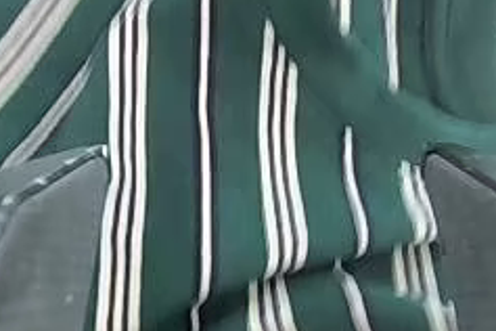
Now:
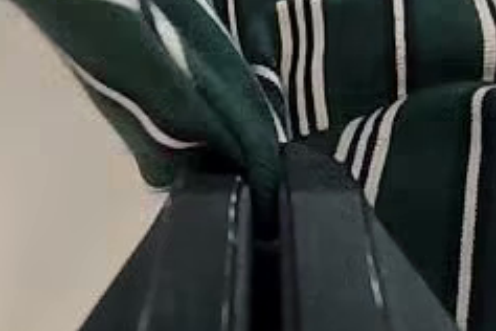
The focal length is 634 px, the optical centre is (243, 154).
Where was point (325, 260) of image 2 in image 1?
on the gripper
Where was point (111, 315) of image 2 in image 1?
on the gripper
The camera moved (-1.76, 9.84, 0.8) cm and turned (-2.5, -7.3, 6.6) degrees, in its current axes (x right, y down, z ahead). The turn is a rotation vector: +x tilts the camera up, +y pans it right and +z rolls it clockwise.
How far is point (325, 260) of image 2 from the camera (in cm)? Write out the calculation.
In image 1: it moves with the camera, so can't triangulate
Depth by eye ≈ 6.6 cm
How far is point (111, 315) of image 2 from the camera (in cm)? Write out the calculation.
In image 1: it moves with the camera, so can't triangulate
Depth by eye ≈ 6.4 cm
